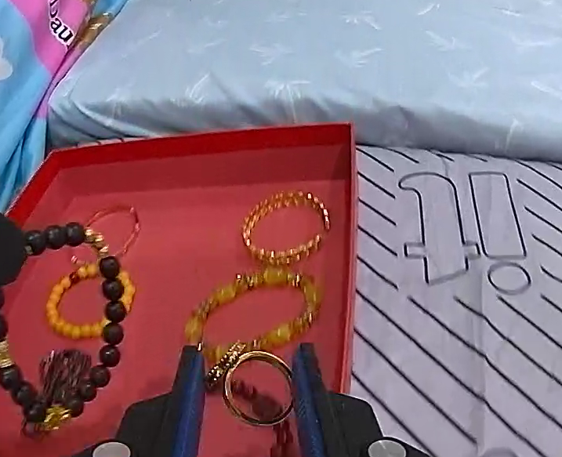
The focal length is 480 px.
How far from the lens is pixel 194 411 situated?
0.096m

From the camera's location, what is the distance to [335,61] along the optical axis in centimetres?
41.3

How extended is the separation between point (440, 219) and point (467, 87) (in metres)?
0.127

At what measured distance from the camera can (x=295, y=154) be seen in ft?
1.107

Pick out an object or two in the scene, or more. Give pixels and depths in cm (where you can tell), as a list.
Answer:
- orange bead bracelet (89, 300)
- yellow amber bracelet (254, 316)
- striped cover (560, 343): 22.7 cm
- gold chain bracelet (285, 226)
- black bead bracelet (59, 335)
- gold ring (258, 388)

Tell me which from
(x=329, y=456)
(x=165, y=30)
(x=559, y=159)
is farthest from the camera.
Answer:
(x=165, y=30)

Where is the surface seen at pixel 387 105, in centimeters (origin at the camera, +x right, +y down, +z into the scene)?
(8.2, -9.4, 35.7)

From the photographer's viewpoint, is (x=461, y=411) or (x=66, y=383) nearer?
(x=461, y=411)

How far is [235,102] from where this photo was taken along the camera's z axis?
0.397 meters

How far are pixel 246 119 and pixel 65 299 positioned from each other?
205mm

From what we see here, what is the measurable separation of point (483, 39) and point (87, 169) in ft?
1.244

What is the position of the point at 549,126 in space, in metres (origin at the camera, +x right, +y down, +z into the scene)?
(0.202, -0.077, 0.319)

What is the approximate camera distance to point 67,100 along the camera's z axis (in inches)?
18.14

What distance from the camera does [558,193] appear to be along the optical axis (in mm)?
303

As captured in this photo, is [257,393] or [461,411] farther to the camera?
[257,393]

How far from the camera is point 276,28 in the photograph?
0.484 m

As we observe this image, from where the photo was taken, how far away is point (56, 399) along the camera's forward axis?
24.3cm

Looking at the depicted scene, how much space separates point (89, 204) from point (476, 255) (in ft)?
0.967
